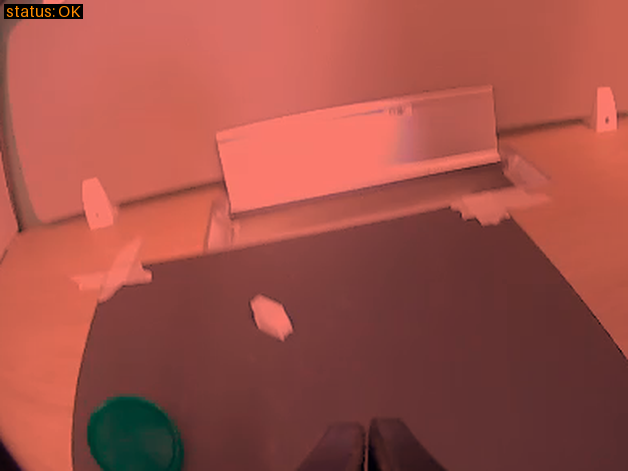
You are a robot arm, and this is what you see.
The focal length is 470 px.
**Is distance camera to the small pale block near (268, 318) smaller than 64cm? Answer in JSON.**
{"estimate": true}

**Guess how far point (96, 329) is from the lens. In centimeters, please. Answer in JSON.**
{"estimate_cm": 33.8}

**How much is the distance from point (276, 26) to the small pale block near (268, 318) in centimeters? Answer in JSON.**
{"estimate_cm": 30.6}

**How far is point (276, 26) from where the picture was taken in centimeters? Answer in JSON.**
{"estimate_cm": 44.0}

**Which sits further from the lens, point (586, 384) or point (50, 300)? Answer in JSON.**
{"estimate": "point (50, 300)"}

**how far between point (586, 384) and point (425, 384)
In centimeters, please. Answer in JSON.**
{"estimate_cm": 10.2}

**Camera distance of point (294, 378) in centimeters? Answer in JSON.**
{"estimate_cm": 27.5}

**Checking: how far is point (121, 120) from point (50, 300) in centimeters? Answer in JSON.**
{"estimate_cm": 24.0}

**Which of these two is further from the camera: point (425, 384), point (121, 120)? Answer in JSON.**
{"estimate": "point (121, 120)"}

